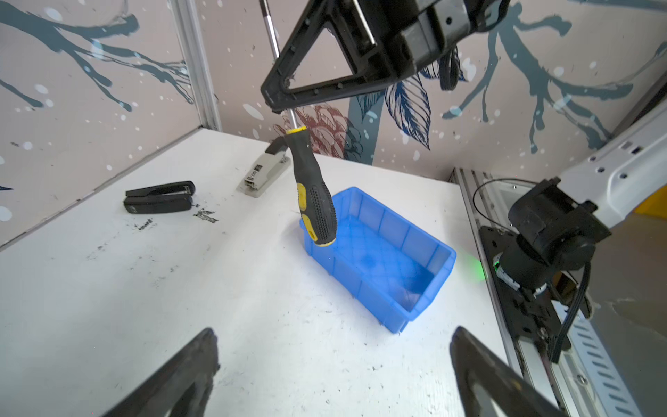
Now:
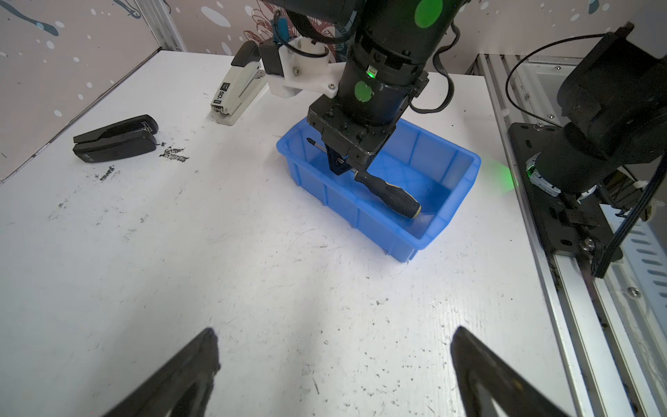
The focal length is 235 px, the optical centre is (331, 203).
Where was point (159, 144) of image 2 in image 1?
[194, 205]
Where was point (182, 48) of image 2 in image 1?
[219, 128]
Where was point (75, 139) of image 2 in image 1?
[127, 193]
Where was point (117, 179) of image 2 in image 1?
[154, 231]
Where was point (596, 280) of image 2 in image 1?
[553, 366]
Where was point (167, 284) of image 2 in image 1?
[189, 331]
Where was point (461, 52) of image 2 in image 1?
[441, 164]
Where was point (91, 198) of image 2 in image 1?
[128, 244]
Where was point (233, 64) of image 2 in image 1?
[267, 151]
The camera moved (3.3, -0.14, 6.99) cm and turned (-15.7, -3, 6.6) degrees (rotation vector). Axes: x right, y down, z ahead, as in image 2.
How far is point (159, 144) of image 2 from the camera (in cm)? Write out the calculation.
Match in image 1: (194, 205)
Lens distortion: small
Corrected for the turn = (194, 205) rotated by (15.7, 3, -6.6) degrees = (204, 155)
Disparity in x = 204 - 159 = 45 px
Pixels from centre = 204 - 331 = -127 px
Depth = (focal length * move right - pixels from centre * move ahead) / disparity = (235 * 3.3 - (-127) * 6.99) / 45 = (775.5 - (-887.73)) / 45 = 1663.23 / 45 = 37.0 cm
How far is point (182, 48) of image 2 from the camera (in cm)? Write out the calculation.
Match in image 1: (219, 128)
Lens distortion: small, but non-square pixels can throw off triangulation
Depth by eye: about 60.2 cm
